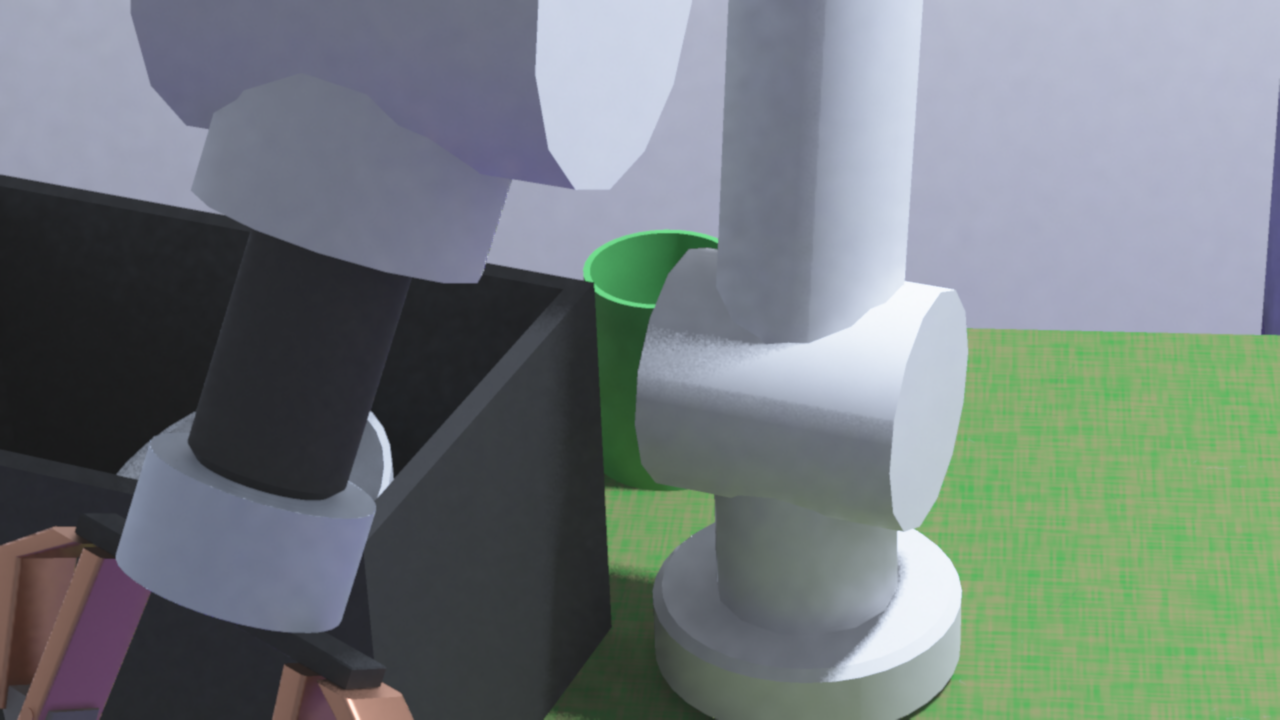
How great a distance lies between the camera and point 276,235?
0.754 meters

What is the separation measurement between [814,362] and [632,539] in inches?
8.70

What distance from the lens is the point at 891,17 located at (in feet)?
3.902

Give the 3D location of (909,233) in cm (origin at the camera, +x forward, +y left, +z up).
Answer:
(189.2, -16.1, 7.5)

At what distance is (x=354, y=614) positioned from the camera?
113.7 cm

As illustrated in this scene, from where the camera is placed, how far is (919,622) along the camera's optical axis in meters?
1.297

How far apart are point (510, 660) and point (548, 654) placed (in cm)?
3.9

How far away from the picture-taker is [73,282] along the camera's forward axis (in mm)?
1377

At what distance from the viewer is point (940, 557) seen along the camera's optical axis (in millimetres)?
1337

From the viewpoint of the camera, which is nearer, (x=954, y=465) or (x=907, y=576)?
(x=907, y=576)

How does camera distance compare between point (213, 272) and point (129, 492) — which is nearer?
point (129, 492)

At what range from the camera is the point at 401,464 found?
1352mm

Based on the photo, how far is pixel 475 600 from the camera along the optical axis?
4.004 ft

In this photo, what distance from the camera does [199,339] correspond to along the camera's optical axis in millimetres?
1364

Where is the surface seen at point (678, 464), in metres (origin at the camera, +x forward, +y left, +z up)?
(1.261, -0.015, -0.042)

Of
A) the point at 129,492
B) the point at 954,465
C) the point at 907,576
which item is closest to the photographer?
the point at 129,492

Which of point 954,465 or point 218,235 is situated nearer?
point 218,235

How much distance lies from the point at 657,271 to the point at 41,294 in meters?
0.283

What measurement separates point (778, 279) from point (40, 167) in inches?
32.69

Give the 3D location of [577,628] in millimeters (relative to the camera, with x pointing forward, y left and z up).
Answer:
(1325, 26, -112)

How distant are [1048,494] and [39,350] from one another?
0.457 metres

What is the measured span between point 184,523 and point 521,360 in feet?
1.495

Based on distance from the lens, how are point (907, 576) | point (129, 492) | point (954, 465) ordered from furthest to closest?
point (954, 465)
point (907, 576)
point (129, 492)
